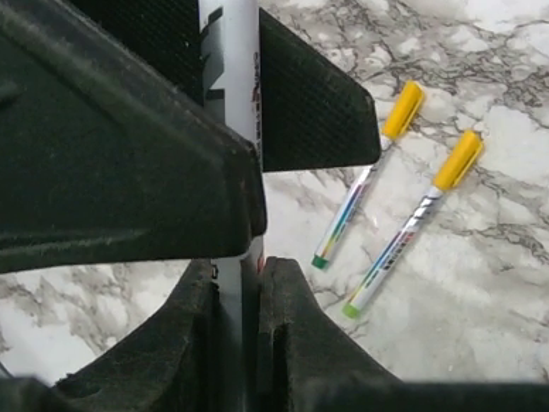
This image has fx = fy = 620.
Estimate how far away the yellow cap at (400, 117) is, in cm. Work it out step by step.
Real size ≈ 4.0 cm
Endpoints: (390, 138), (418, 85)
Size in pixels = √((418 − 390)² + (138 − 85)²) = 60 px
Depth = focal length × real size ÷ size in pixels = 620 × 4.0 ÷ 60 = 41.3 cm
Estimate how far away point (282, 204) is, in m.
0.45
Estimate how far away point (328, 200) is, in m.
0.43
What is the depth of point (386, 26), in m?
0.45
